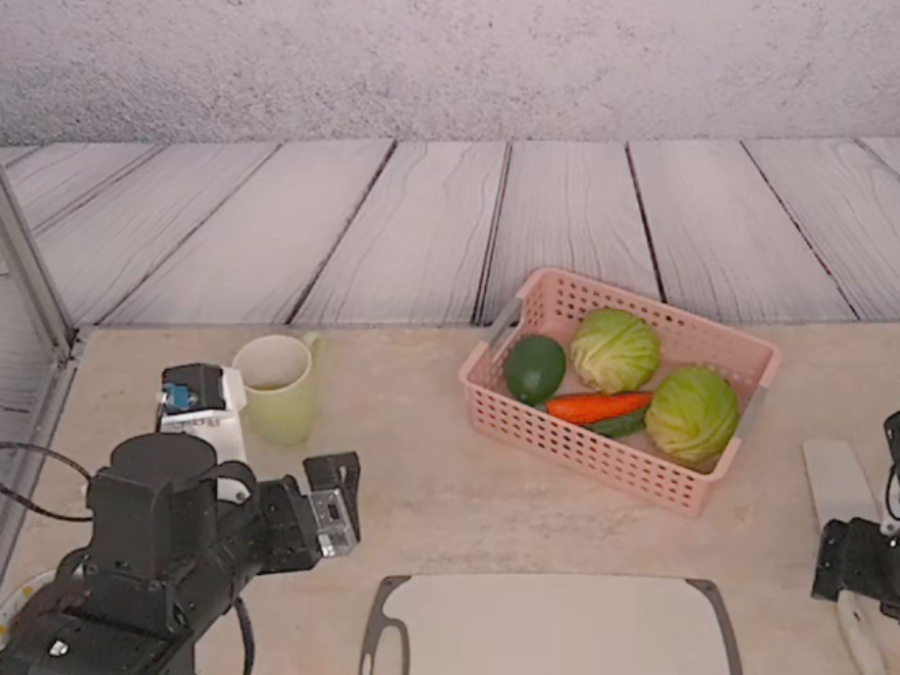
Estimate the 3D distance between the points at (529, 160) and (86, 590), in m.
0.696
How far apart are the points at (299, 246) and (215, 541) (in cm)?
65.6
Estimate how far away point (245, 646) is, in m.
0.658
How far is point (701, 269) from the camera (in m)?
1.214
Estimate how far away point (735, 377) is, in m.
1.155
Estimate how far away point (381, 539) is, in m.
1.052
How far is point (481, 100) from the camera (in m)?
1.041
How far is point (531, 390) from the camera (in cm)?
113.0
